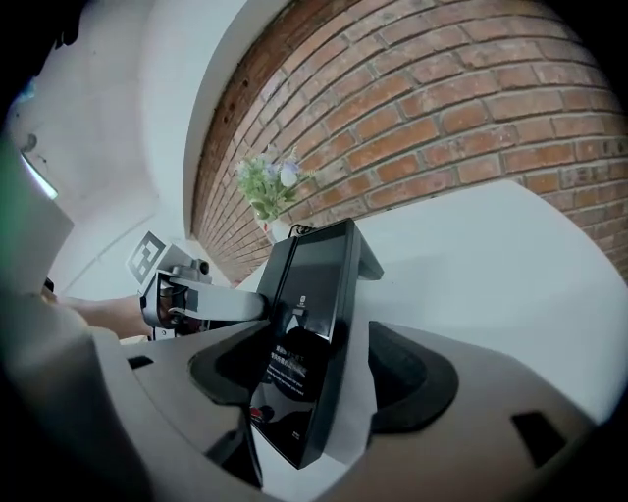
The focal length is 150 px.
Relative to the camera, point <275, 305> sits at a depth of 5.2in.
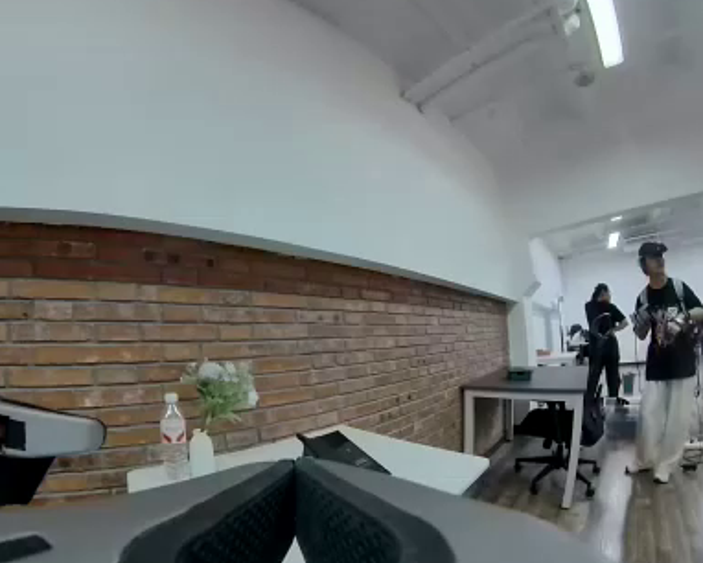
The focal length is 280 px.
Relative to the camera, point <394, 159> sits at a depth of 61.3in.
